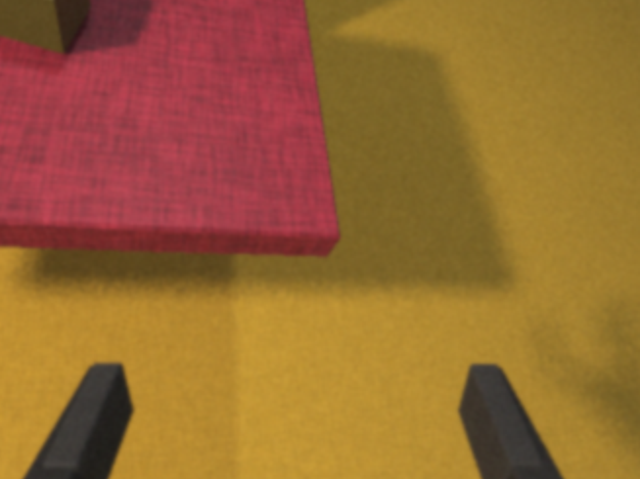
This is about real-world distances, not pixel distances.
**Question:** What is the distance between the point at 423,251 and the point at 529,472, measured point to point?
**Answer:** roughly 43.6 inches

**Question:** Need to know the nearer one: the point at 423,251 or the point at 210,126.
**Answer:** the point at 210,126

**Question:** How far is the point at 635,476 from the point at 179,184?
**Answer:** roughly 48.3 inches

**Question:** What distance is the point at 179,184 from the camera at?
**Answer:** roughly 10.6 inches

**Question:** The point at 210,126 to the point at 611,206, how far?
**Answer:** roughly 60.0 inches

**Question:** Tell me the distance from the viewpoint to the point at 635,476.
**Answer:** roughly 42.0 inches

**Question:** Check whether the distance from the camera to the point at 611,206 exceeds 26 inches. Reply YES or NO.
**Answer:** YES

